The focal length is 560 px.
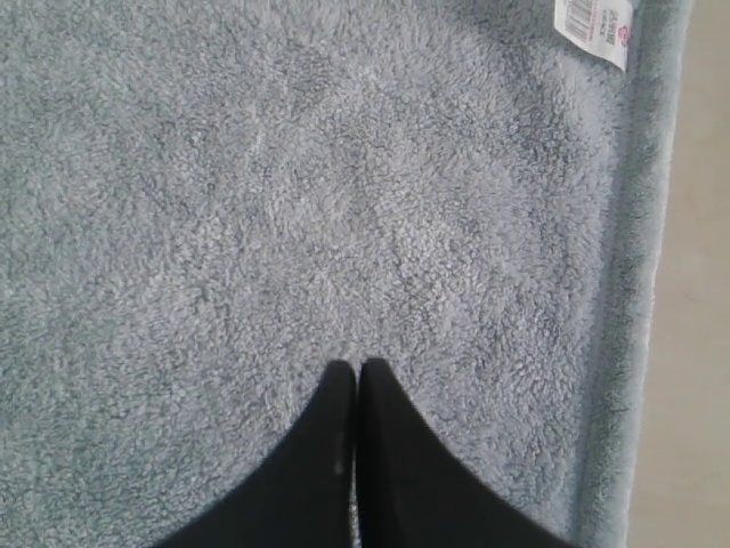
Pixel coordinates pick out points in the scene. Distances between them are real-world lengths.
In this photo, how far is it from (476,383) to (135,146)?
158 mm

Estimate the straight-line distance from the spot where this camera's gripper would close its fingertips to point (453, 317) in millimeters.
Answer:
102

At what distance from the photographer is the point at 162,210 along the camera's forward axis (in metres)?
0.214

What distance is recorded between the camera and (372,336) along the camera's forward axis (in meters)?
0.212

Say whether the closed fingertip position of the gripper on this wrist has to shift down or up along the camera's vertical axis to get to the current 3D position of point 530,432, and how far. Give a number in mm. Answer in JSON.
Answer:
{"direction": "down", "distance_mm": 35}

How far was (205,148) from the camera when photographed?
0.717ft

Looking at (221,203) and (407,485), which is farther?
(221,203)

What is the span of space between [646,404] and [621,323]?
0.032 metres

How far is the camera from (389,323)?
21.3 centimetres

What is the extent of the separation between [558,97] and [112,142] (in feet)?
0.581

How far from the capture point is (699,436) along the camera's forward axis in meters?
0.218

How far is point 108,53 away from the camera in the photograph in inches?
8.74

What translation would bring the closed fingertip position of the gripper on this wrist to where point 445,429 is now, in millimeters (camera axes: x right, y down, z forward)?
(31, 34, 89)

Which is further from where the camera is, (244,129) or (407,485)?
(244,129)

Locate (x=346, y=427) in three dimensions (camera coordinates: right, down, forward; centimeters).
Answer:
(-0.3, 2.8, 8.9)

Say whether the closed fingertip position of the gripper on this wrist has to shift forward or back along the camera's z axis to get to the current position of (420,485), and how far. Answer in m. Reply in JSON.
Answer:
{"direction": "back", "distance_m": 0.048}

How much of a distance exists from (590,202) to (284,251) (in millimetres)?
123

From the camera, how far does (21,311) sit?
20.5 centimetres

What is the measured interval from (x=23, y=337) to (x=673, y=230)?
0.251m

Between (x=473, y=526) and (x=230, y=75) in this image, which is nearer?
(x=473, y=526)

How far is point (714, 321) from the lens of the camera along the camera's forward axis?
22.5cm

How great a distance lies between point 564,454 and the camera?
0.212 metres

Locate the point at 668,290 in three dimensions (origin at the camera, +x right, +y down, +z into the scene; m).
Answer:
(0.121, 0.015, 0.225)

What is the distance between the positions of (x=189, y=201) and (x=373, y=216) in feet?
0.231

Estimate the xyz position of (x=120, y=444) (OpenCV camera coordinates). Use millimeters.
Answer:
(-86, 68, 201)
